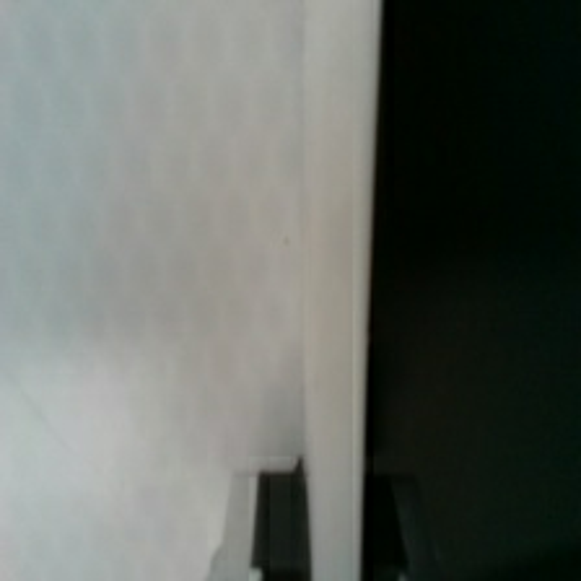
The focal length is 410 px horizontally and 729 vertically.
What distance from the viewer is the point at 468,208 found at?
0.095 m

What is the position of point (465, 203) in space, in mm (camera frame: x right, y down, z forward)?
(39, -11, 95)

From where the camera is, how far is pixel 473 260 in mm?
98

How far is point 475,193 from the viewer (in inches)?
3.70

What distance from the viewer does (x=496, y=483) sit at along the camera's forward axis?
0.098 meters

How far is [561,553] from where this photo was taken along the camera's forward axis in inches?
4.02

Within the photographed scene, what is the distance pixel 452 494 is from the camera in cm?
11.0

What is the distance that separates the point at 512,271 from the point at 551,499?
0.109 feet

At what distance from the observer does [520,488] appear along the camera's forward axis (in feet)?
0.319

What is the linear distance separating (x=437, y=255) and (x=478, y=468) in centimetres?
3.2

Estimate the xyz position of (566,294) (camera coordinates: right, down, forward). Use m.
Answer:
(0.057, 0.001, 0.086)

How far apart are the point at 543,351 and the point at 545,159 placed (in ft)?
0.079

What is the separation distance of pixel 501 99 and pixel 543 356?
0.112 ft

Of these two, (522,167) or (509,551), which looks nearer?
(522,167)

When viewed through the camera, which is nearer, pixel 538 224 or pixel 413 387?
pixel 538 224

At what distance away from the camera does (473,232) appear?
0.096 m

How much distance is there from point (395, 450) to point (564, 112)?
59mm

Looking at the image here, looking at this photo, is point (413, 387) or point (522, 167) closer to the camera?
point (522, 167)

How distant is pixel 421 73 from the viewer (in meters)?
0.089

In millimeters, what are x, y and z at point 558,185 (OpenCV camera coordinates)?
(52, -11, 81)
